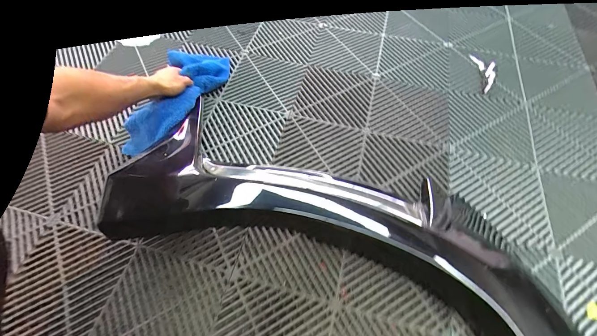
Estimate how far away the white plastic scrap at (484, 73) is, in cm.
77.1
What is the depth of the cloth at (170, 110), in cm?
70.8
